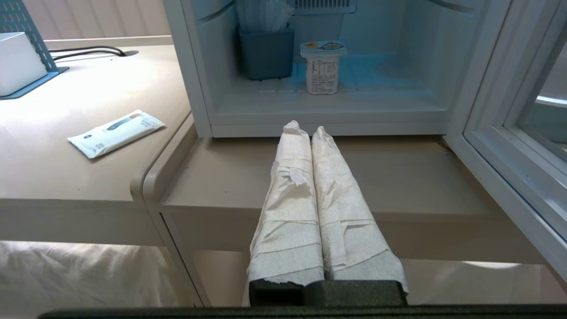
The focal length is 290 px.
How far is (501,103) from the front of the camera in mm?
290

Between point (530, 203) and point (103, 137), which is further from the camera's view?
point (103, 137)

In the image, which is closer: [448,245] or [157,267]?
[448,245]

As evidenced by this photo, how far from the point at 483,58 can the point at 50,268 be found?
944mm

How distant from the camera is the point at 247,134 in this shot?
42.0 centimetres

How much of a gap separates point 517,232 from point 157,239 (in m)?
0.46

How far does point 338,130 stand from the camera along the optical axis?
410 millimetres

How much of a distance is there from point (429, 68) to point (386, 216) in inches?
9.39

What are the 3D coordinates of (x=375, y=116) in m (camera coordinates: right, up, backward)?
(0.125, 0.061, -0.394)

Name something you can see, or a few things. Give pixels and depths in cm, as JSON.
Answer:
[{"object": "cup", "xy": [323, 66], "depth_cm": 40.1}, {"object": "blue bin", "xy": [266, 53], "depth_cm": 45.5}, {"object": "fridge", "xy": [195, 89], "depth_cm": 38.4}, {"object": "door", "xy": [509, 133], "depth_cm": 30.2}]

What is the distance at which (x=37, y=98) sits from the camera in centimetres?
62.7

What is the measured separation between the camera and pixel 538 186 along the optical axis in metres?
0.25

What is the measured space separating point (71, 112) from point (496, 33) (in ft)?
2.24

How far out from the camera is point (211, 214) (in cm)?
34.9

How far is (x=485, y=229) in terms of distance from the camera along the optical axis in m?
0.33

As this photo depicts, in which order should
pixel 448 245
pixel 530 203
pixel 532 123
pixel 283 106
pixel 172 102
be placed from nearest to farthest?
pixel 530 203
pixel 532 123
pixel 448 245
pixel 283 106
pixel 172 102

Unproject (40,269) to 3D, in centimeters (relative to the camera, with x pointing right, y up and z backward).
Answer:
(-59.5, -26.2, -70.0)

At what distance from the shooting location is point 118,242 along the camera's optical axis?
0.42 metres
